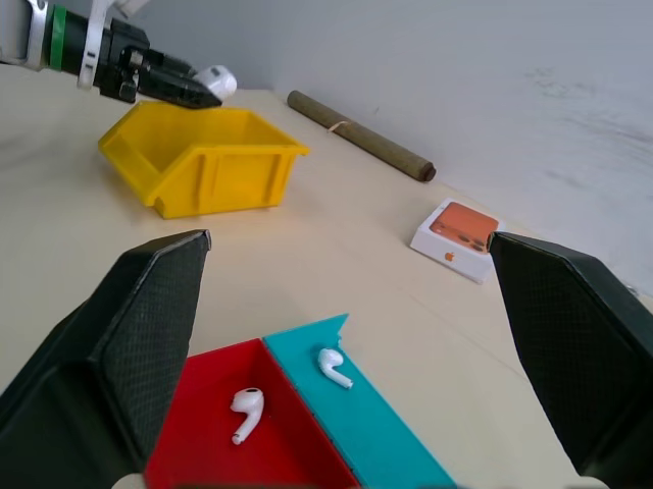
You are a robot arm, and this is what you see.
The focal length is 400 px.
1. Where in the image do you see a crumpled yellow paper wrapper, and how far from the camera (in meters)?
not in the image
2. Where in the image do you see any bin, and how far from the camera (in meters)?
(203, 164), 0.374 meters
